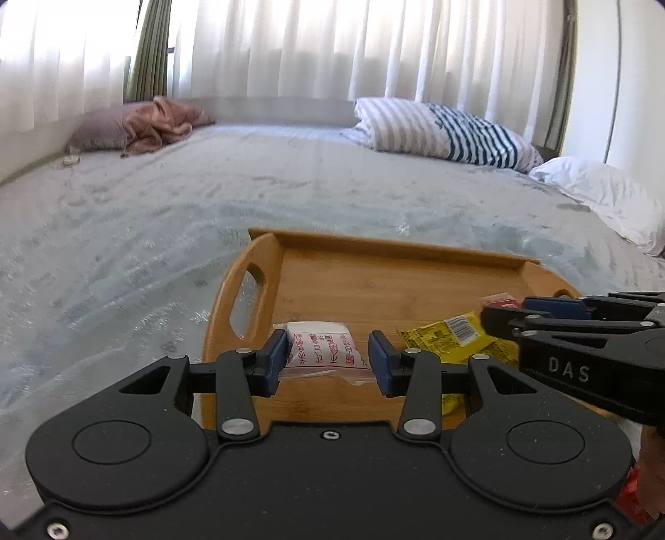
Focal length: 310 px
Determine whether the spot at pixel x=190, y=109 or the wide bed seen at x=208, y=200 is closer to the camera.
the wide bed seen at x=208, y=200
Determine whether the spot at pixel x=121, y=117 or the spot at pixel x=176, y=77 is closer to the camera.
the spot at pixel x=121, y=117
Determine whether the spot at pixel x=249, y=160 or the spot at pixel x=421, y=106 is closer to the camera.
the spot at pixel x=249, y=160
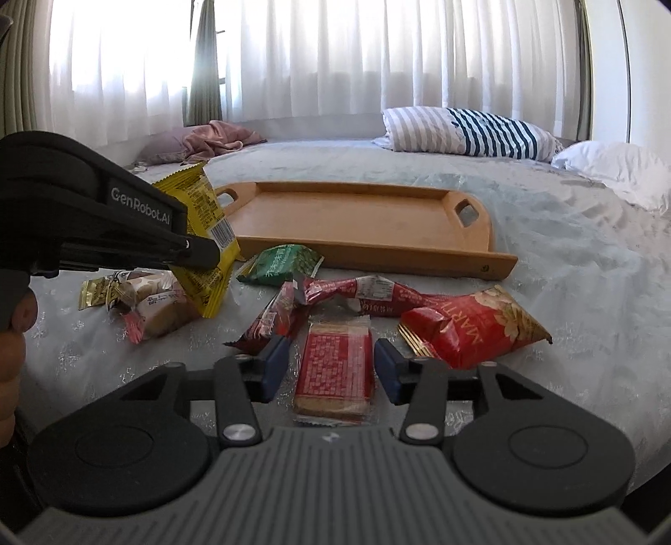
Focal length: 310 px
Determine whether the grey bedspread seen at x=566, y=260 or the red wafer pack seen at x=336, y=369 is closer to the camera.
the red wafer pack
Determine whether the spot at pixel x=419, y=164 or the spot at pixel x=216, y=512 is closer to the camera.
the spot at pixel x=216, y=512
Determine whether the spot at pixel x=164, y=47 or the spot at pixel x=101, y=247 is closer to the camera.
the spot at pixel x=101, y=247
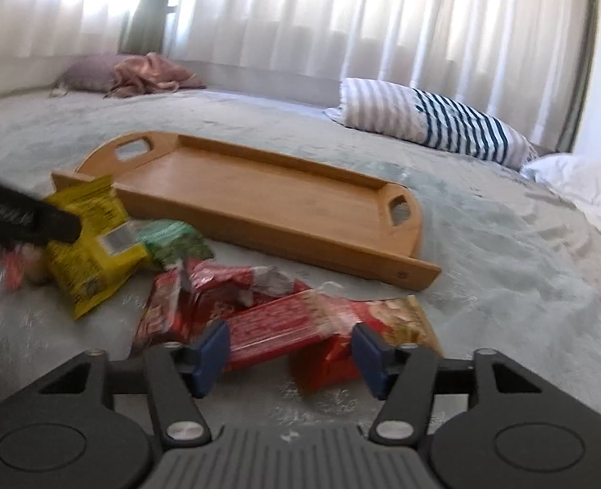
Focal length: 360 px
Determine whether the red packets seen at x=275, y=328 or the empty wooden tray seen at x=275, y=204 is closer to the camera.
the red packets
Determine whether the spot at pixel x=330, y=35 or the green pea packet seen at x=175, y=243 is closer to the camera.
the green pea packet seen at x=175, y=243
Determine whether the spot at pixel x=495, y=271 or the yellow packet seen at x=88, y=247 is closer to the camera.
the yellow packet seen at x=88, y=247
